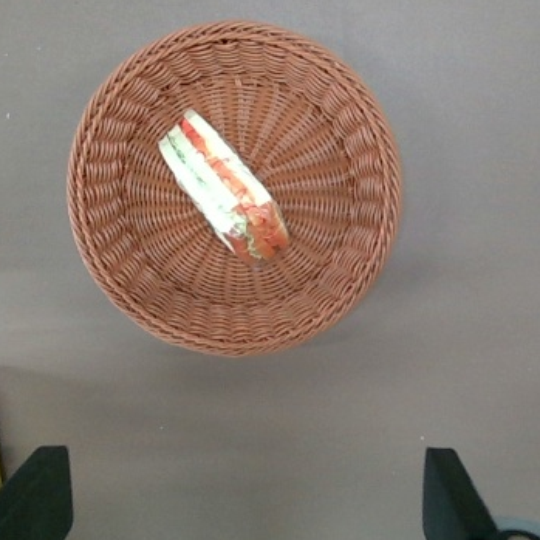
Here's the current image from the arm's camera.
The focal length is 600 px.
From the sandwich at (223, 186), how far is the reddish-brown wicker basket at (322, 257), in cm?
I'd say 15.0 centimeters.
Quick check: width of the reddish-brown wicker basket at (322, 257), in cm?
I'd put it at 29.2 centimeters.
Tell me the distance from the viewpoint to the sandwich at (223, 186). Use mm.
Its depth is about 468 millimeters.
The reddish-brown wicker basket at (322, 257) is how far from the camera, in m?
0.581 meters, roughly.
